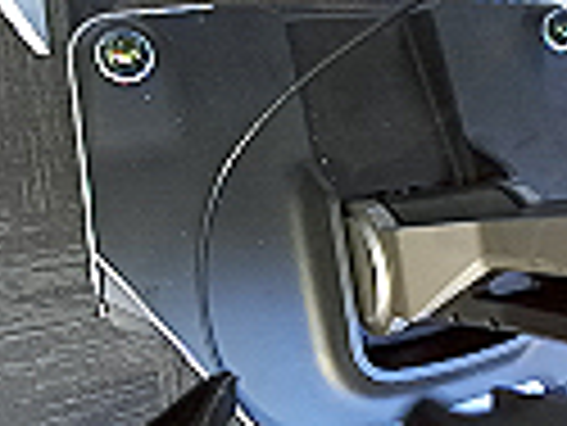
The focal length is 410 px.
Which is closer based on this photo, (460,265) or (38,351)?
(460,265)

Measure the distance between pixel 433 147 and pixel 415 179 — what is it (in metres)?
0.053

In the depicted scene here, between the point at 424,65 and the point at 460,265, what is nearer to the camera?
the point at 460,265

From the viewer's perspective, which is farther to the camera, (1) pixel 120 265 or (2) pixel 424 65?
(2) pixel 424 65

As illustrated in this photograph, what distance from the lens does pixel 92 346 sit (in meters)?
0.630

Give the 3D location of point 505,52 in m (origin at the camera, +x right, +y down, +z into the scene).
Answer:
(0.287, -0.208, 0.530)

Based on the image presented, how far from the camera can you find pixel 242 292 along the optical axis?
39.5 centimetres

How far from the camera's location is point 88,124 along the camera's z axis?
1.295 feet

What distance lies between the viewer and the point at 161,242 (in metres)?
0.389

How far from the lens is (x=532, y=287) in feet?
0.926

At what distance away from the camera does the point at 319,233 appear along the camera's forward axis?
1.332ft

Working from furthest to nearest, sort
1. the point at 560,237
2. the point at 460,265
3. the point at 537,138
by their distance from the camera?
the point at 537,138 > the point at 460,265 > the point at 560,237

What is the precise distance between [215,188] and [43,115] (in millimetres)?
408

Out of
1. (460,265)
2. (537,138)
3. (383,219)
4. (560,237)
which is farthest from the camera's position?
(537,138)

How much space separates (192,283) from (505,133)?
0.414 metres

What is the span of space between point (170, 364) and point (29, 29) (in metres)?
0.517

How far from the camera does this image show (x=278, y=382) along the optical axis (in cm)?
38.5

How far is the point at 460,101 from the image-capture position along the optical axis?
499 mm

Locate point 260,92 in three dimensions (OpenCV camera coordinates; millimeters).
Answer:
(-24, -129, 442)

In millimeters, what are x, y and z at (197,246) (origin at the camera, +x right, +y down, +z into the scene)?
(-84, 33, 395)

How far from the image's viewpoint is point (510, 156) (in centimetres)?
49.9

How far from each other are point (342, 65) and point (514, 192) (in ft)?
0.839

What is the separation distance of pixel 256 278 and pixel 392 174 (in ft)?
0.685
